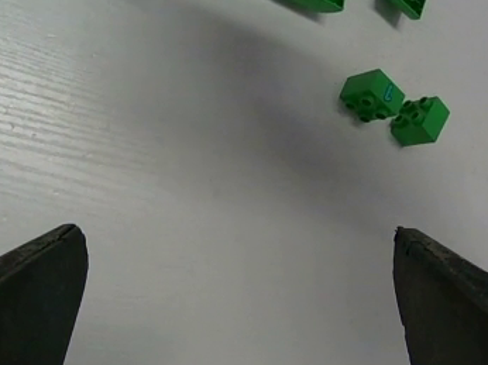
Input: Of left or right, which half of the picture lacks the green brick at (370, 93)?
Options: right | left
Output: left
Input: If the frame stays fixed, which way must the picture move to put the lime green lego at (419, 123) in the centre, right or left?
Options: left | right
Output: left
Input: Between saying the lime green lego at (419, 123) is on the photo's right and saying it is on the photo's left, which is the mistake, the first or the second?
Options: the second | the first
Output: the second
